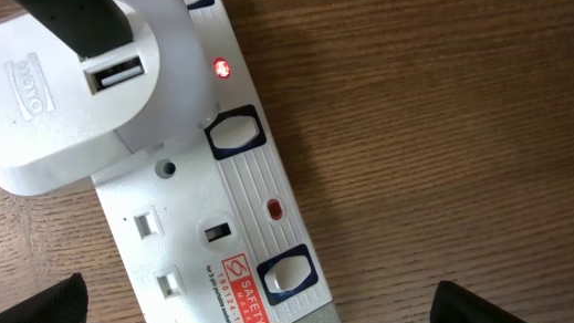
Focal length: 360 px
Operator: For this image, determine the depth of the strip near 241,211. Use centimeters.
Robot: about 12.4 cm
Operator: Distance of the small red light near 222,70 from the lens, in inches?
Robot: about 4.8 in
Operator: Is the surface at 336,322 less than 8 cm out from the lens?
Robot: no
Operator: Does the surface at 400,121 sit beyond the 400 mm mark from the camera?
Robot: no
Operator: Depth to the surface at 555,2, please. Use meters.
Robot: about 0.161 m
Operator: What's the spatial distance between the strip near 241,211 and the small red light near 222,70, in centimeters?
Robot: about 4.9 cm
